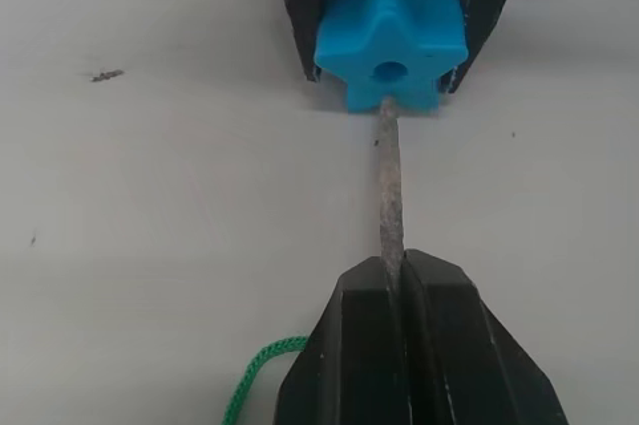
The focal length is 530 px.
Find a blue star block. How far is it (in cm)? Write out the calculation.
Pixel: (391, 28)
Edge pixels: (324, 15), (462, 15)
Apparent size = 462 - 324 = 138 px
Real size: about 3.0 cm
Distance from the camera = focal length * real size / apparent size = 530 * 3.0 / 138 = 11.5 cm
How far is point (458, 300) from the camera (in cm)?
7.4
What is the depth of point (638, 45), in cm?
15.0
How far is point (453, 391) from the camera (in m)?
0.062
